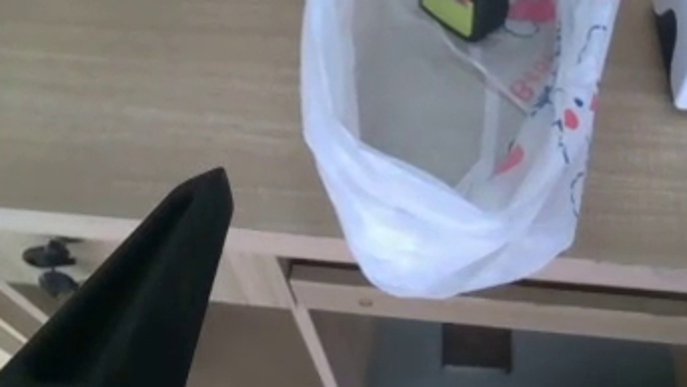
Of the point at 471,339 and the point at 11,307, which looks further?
the point at 471,339

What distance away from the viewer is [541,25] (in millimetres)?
477

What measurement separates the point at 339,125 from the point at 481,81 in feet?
0.565

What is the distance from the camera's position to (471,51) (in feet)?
1.543

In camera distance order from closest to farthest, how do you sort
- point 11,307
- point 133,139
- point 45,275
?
point 133,139, point 45,275, point 11,307

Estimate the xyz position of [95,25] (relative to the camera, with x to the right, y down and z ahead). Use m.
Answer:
(-0.183, -0.124, 0.520)

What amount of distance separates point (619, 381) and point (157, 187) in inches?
33.90

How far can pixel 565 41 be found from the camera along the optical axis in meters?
0.414

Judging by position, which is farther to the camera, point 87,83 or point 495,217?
point 87,83

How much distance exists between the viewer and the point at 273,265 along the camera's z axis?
47.4 centimetres

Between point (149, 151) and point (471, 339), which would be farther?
point (471, 339)

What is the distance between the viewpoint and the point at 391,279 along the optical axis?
0.346m

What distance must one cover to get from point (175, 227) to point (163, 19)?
442mm

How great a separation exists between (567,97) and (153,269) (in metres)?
0.282

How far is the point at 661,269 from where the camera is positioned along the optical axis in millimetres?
366

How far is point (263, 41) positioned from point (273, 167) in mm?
117

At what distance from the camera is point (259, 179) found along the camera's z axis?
1.395ft

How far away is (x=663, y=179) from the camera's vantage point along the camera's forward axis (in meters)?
0.400

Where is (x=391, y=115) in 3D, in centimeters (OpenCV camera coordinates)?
(3.2, -5.1, 44.1)

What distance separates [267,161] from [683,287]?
0.269 metres

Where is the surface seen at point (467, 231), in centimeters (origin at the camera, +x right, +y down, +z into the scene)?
(6.0, 1.9, 31.4)

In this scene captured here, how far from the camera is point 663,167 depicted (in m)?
0.405

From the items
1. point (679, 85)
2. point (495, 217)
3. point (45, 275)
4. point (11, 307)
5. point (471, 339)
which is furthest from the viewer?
point (471, 339)
